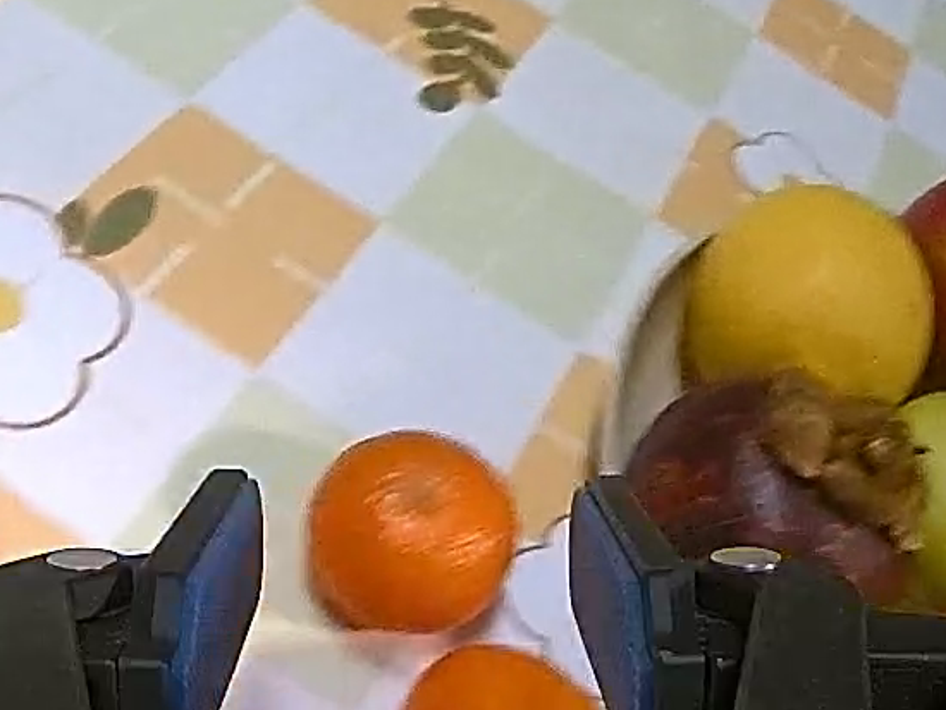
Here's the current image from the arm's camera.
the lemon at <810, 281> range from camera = 25.8 cm
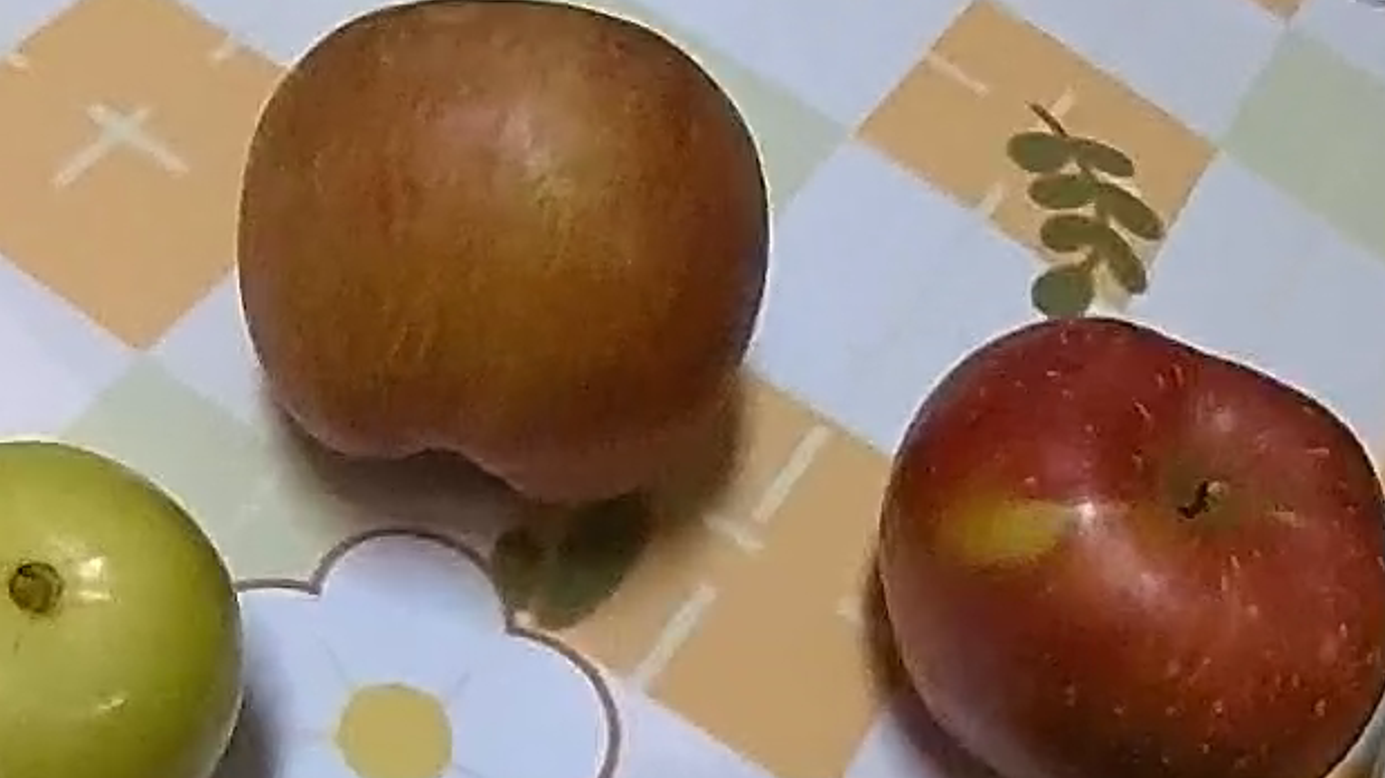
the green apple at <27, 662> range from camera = 14.3 cm
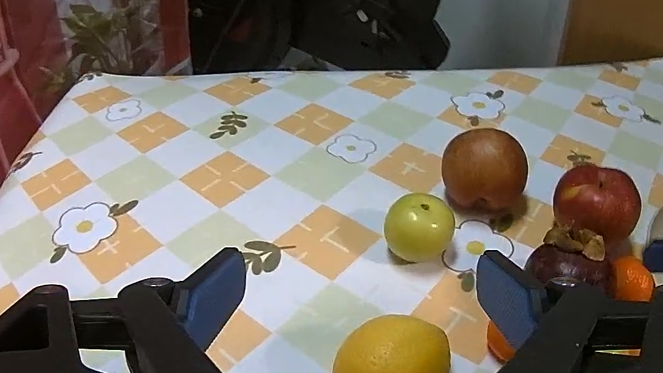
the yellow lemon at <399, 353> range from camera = 21.1 cm
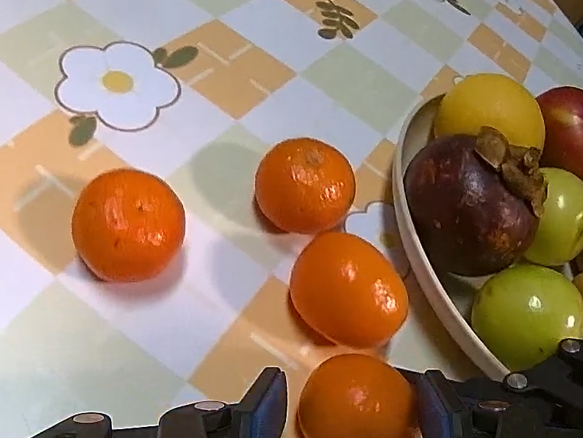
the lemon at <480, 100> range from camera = 24.2 cm
